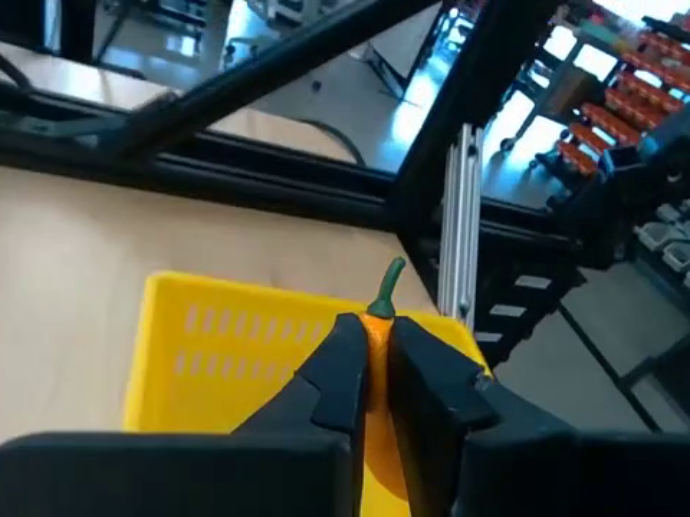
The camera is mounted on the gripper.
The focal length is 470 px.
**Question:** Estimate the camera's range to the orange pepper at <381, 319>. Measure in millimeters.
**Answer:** Somewhere near 102 millimeters.

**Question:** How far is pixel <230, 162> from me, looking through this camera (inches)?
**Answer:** The depth is 13.5 inches.

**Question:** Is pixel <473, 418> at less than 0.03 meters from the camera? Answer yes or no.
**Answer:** No.

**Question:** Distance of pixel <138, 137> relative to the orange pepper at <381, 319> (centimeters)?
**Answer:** My estimate is 24.4 centimeters.

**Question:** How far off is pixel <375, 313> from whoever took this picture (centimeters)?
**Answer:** Pixel <375, 313> sits about 10.2 centimeters away.

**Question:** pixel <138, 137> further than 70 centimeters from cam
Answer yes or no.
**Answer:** No.

